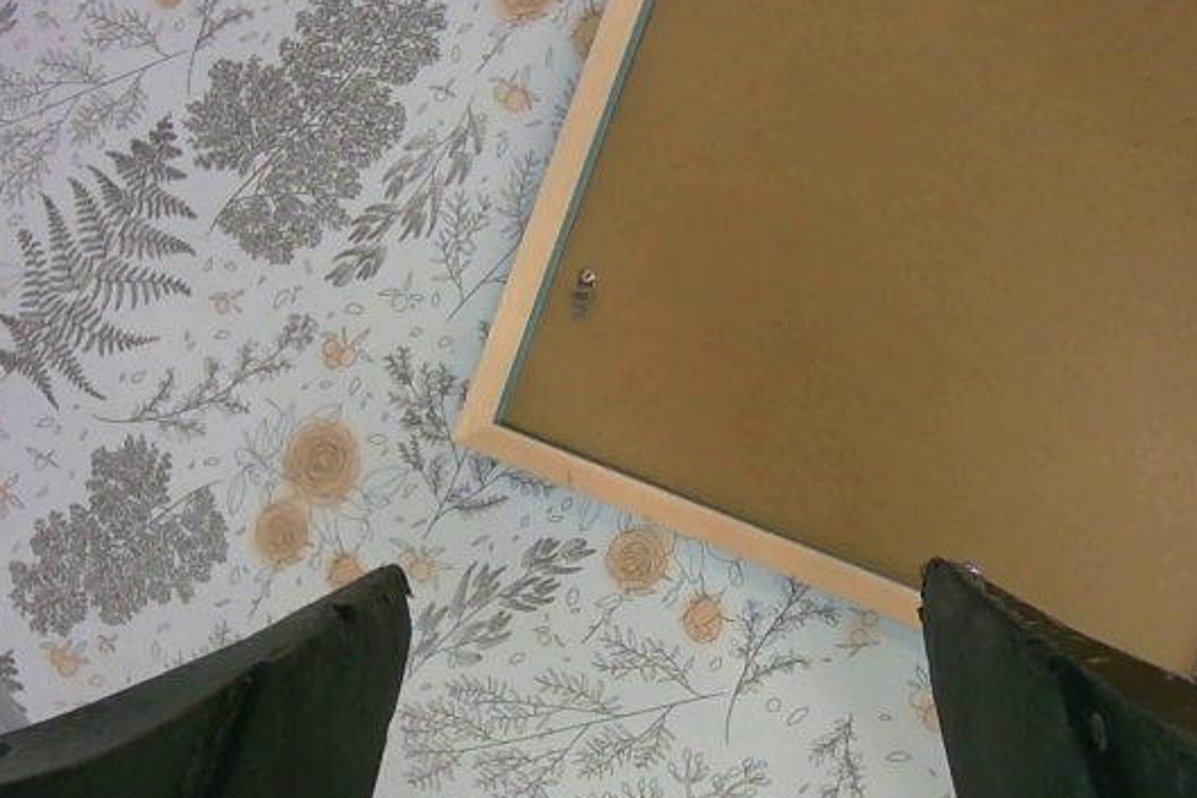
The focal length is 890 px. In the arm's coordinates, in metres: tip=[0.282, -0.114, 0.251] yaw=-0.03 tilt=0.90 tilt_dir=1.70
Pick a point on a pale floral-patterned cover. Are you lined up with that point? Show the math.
Pale floral-patterned cover: at (240, 152)
Going straight down, the gripper lands at: (780, 526)
Gap right in the picture ~ -0.260 m
Gap up in the picture ~ 0.181 m
Picture right, in the arm's axes = (cos(yaw), sin(yaw)) = (cos(-0.03), sin(-0.03)) = (1.000, -0.030)
Picture up, in the arm's axes = (-sin(yaw), cos(yaw)) = (0.030, 1.000)
Move = gap right * picture right + gap up * picture up = -0.260 * (1.000, -0.030) + 0.181 * (0.030, 1.000) = (-0.255, 0.189) m
Goal = tip + move = (0.282, -0.114) + (-0.255, 0.189) = (0.027, 0.075) m
Distance to move = sqrt((-0.255)**2 + 0.189**2) = 0.317 m
Lined up (within 0.02 m)? 0.317 >= 0.02, so no
